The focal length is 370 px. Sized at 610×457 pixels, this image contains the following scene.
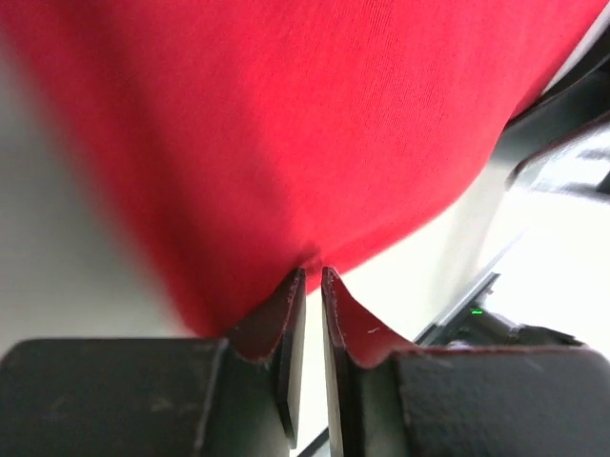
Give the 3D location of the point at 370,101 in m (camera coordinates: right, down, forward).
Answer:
(0.021, -0.045, 0.130)

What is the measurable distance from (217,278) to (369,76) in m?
0.08

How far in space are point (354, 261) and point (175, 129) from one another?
0.12 meters

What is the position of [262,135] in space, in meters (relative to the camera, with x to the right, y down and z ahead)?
(-0.013, -0.027, 0.106)

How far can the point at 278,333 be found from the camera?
8.3cm

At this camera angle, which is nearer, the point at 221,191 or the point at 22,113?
the point at 22,113

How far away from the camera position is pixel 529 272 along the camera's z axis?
30.94 inches

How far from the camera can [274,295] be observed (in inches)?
4.37

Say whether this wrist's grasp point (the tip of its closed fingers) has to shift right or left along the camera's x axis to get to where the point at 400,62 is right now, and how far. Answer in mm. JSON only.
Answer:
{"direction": "right", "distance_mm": 31}

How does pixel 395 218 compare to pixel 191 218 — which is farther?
pixel 395 218

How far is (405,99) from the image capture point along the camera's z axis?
141 mm

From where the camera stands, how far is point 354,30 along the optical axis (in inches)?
4.22

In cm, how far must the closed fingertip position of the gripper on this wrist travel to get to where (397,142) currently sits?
6.5

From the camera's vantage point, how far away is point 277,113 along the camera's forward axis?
0.345ft

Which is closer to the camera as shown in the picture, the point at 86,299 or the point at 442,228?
the point at 86,299

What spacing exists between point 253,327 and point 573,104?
234 mm

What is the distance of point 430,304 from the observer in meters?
0.39

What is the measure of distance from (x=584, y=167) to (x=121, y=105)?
0.22 m

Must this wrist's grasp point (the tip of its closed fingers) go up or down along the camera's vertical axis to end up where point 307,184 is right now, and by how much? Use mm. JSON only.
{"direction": "up", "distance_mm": 35}

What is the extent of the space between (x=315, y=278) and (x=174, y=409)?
14.0cm

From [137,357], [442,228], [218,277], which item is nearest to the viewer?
[137,357]

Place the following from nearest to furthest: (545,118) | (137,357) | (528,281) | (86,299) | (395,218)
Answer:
(137,357) < (86,299) < (395,218) < (545,118) < (528,281)

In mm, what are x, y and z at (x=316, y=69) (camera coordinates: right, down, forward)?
(2, -46, 106)

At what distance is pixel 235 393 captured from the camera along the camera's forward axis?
4.5cm

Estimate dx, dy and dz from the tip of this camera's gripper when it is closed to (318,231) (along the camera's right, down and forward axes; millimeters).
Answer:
(3, -18, 1)

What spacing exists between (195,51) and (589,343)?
0.95 m

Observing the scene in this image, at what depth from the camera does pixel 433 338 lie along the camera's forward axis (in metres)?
0.49
